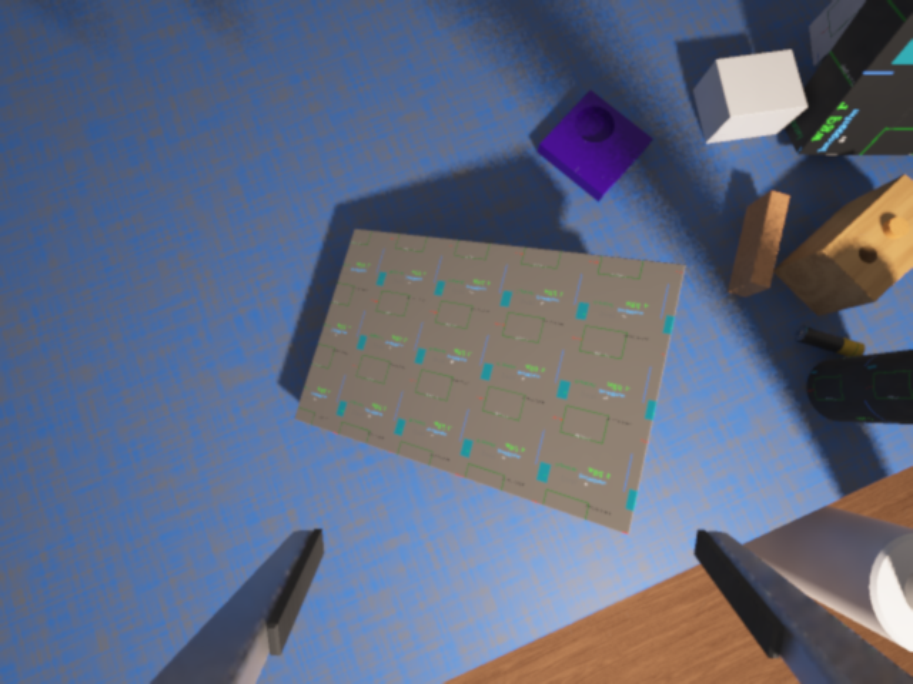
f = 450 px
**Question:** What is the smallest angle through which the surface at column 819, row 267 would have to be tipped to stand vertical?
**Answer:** 0 degrees

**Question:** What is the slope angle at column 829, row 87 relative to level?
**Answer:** 90 degrees

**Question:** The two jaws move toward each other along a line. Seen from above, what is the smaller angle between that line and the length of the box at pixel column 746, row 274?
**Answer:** 73 degrees

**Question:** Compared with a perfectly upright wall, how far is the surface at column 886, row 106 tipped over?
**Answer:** 20 degrees

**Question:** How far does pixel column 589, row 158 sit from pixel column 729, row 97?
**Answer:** 5 inches

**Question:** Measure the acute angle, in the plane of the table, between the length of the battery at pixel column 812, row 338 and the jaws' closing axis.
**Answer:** 17 degrees

